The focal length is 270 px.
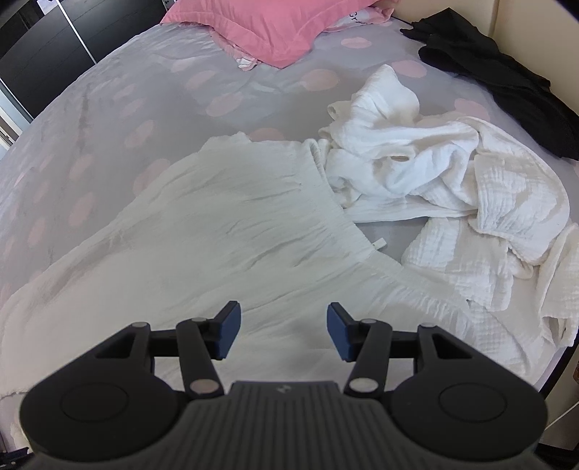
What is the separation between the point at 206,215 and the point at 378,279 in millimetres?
207

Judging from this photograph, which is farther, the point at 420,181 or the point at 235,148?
the point at 235,148

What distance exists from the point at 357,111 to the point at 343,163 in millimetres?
59

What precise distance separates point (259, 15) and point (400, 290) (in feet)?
2.009

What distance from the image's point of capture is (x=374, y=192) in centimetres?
25.7

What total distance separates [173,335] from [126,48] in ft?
4.495

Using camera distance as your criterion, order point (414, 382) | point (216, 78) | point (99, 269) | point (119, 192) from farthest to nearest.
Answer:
1. point (216, 78)
2. point (119, 192)
3. point (99, 269)
4. point (414, 382)

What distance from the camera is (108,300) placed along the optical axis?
0.987ft

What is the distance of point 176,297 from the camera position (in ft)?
0.941

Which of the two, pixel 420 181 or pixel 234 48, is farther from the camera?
pixel 234 48

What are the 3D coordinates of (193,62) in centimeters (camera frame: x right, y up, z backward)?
(-23.5, 46.1, -55.0)

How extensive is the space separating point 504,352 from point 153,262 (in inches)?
16.36

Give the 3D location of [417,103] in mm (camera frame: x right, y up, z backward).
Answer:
(178, 188, -297)

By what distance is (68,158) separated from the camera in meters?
0.488

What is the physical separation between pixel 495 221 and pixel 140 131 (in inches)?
23.15

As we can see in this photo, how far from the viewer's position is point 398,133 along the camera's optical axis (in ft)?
0.761

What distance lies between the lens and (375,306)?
0.789 feet

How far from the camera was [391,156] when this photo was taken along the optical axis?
233 mm

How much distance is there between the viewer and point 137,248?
32.7 cm

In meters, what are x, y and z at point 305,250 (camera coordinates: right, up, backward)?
(0.021, -0.007, -0.282)

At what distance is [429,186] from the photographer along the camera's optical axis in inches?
9.82

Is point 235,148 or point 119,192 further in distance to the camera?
point 119,192

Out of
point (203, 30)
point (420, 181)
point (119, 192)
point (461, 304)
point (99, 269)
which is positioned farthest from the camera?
point (203, 30)
